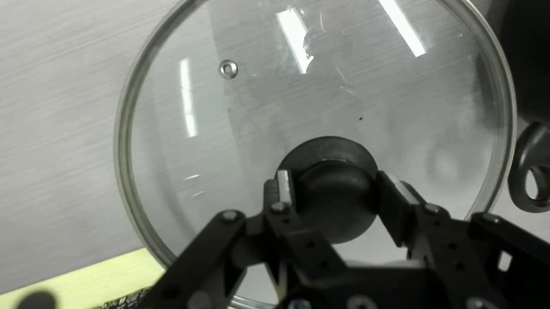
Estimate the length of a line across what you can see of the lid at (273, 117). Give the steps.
Actual size ≈ 25.0 cm
Endpoints: (115, 142), (510, 80)
Size in pixels = sqrt((510 - 115)^2 + (142 - 80)^2) = 400 px
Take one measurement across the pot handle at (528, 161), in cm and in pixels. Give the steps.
Actual size ≈ 6.9 cm
Endpoints: (528, 125), (528, 211)
Size in pixels = 211 - 125 = 86 px
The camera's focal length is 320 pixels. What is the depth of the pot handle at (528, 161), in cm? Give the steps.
Depth = focal length * actual size / size in pixels = 320 * 6.9 / 86 = 25.7 cm
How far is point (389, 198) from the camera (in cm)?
15.1
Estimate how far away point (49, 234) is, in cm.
36.6
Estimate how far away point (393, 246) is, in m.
0.414
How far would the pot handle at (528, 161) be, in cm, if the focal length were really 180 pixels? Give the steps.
Depth = focal length * actual size / size in pixels = 180 * 6.9 / 86 = 14.4 cm
